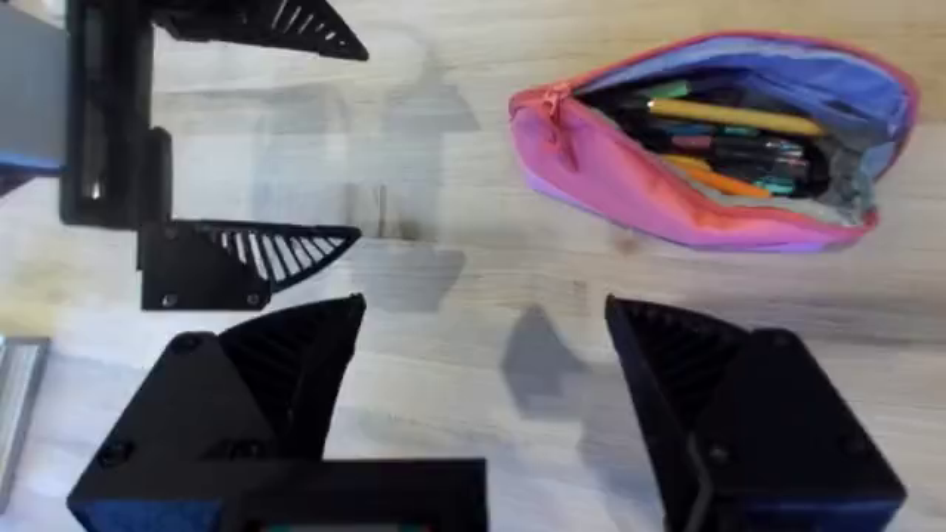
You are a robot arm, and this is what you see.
Question: Can you estimate how wide the pink bag actually is in inches? Just the number.
Answer: 4.5

